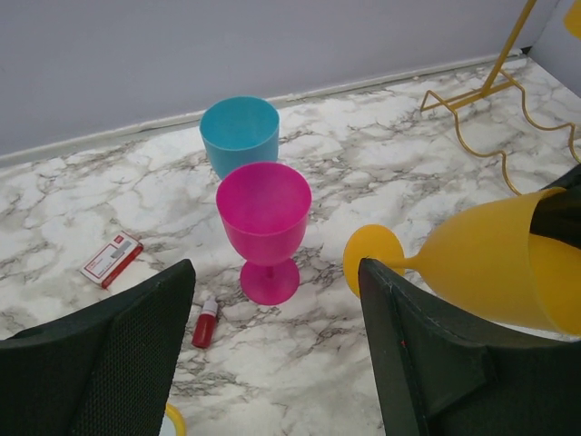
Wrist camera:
Where should a robot be, left or right of the red-white box at [120, 252], to push it away from the side edge of the picture it's nearest?
[A] right [B] left
Answer: [B]
If I tell the robot to shift its gripper rightward in the camera frame, will that help it reach the small red bottle at [204, 329]?
[A] yes [B] no
Answer: [B]
